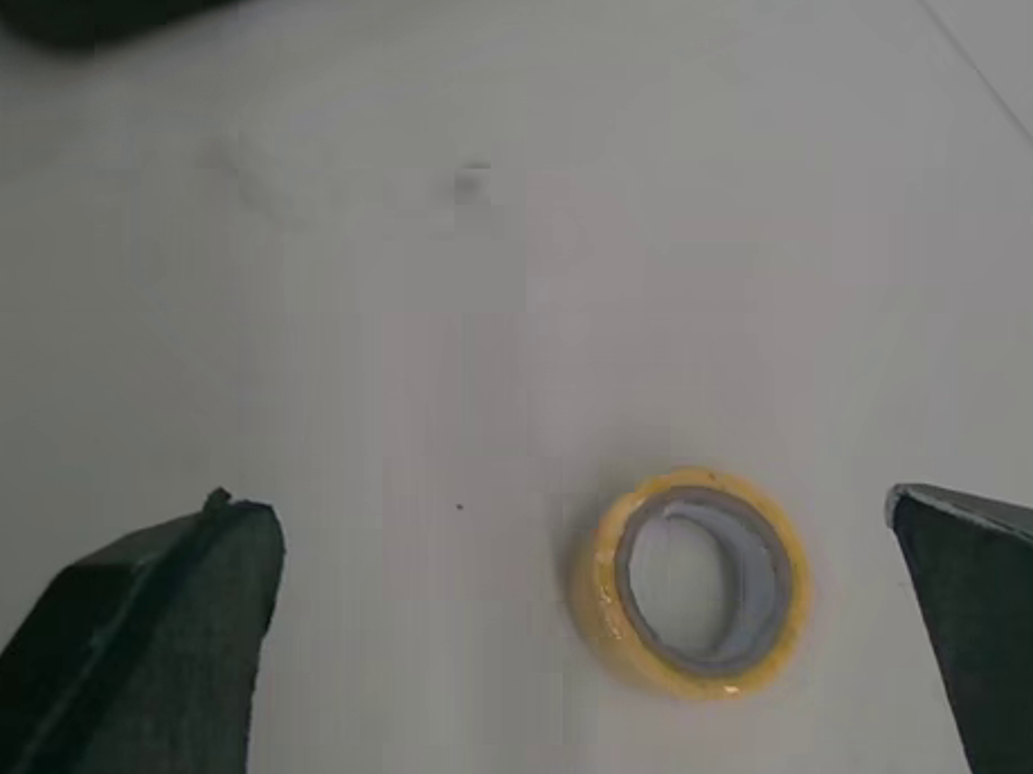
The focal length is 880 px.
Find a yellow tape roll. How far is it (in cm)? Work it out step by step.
Pixel: (723, 505)
Opposite edges: (583, 549), (805, 617)
Size in the image = sqrt((805 - 583)^2 + (617 - 549)^2) = 232 px
Actual size: about 4.6 cm
Depth = focal length * actual size / size in the image = 880 * 4.6 / 232 = 17.4 cm
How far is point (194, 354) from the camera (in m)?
0.182
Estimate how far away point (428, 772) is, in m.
0.168
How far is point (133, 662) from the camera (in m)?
0.063
